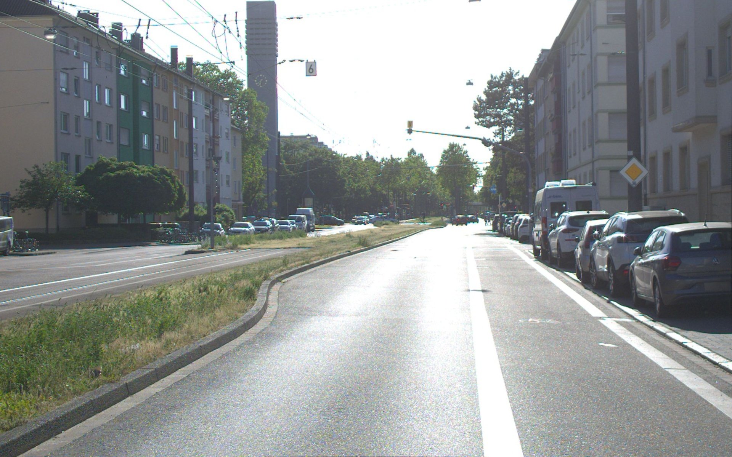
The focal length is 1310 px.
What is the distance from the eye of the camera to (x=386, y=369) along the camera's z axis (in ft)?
43.1

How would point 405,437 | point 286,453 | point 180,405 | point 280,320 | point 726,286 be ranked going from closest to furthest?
point 286,453 < point 405,437 < point 180,405 < point 280,320 < point 726,286

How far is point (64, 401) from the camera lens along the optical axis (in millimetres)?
9749

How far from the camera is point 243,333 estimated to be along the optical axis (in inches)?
609

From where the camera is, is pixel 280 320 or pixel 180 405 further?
pixel 280 320

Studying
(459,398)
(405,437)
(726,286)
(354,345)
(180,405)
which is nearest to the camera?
(405,437)

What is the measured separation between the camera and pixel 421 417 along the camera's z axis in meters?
10.0

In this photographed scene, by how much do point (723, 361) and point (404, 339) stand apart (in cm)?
392

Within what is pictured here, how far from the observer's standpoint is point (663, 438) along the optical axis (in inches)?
370

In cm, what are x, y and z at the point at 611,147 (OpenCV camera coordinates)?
(1350, -411, 7122)

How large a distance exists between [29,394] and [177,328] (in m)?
4.21

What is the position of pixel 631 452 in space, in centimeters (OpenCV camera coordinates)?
(180, 152, 876)

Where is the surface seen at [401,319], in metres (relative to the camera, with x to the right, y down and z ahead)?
(0.56, 1.40, 19.26)

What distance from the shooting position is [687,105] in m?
41.5

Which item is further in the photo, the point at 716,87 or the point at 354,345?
the point at 716,87

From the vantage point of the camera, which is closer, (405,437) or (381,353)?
(405,437)

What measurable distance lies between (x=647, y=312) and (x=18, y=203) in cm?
5903

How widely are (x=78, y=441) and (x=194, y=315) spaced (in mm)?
7116

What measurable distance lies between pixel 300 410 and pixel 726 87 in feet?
98.8

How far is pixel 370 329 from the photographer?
1760 centimetres

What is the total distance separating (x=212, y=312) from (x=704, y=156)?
2811cm

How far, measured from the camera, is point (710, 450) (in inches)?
349

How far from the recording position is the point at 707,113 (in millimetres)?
37984
